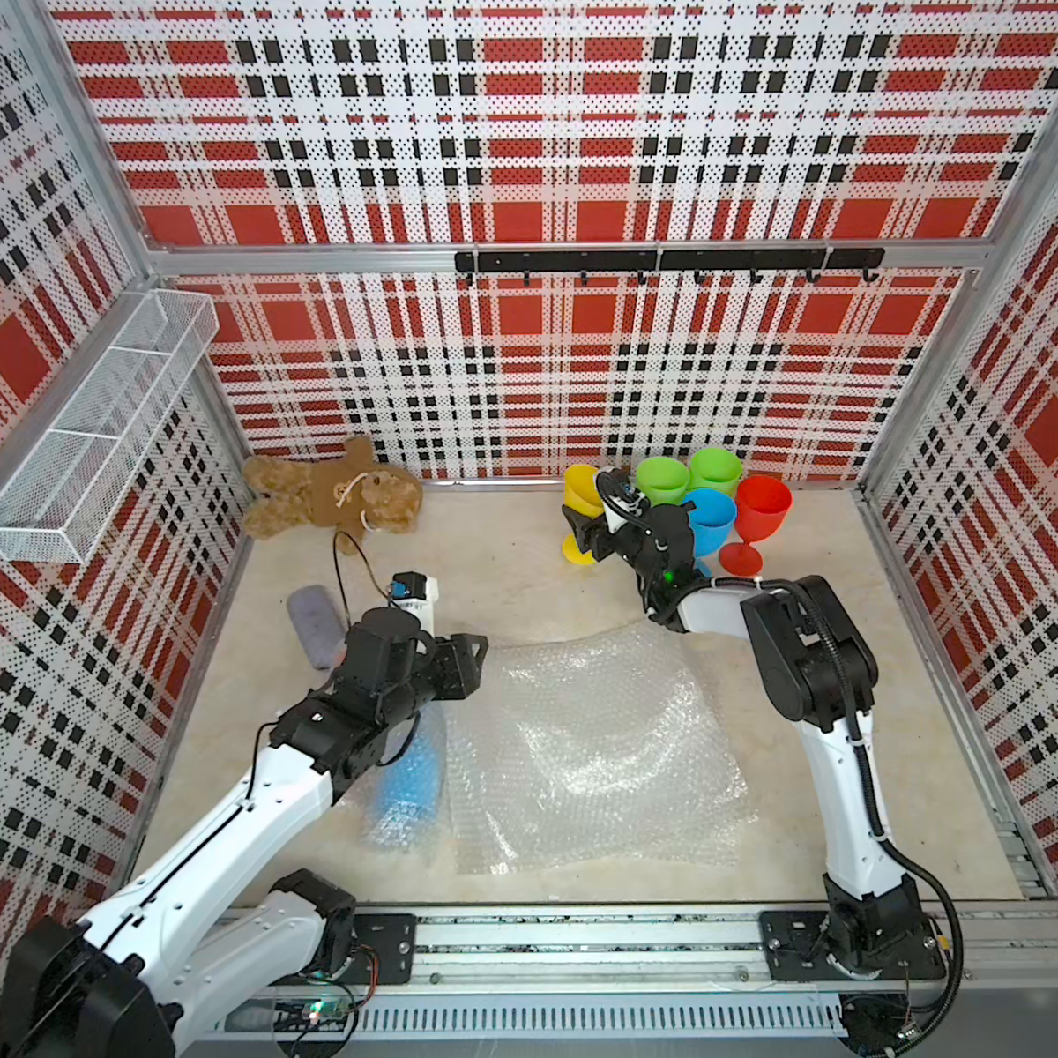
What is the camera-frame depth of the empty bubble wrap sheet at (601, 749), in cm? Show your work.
Physical size ≈ 34.5 cm
Edge pixels: (593, 626), (609, 872)
Size in the image = sqrt((609 - 593)^2 + (872 - 626)^2) = 247 px
Focal length ≈ 650 px
Distance from the camera = focal length * physical size / size in the image = 650 * 34.5 / 247 = 90.8 cm
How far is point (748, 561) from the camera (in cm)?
112.3
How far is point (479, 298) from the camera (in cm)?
98.7
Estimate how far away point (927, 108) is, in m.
0.787
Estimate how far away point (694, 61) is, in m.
0.747
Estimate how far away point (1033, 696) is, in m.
0.878
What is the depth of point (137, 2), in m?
0.709
